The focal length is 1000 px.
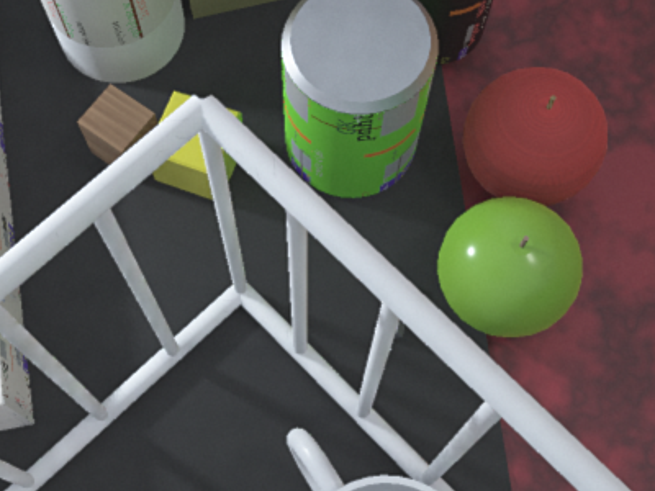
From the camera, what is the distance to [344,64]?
0.47 metres

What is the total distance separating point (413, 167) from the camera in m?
0.57

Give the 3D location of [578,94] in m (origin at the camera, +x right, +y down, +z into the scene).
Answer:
(0.127, -0.077, 0.519)

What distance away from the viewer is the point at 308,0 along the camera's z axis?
1.575ft

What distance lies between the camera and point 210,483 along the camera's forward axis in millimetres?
510

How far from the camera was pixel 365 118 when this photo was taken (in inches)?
18.47

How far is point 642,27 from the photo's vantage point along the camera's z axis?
60.7 centimetres

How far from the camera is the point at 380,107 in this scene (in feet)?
1.52

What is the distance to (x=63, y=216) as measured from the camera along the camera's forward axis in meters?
0.32

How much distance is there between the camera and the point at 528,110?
1.678ft
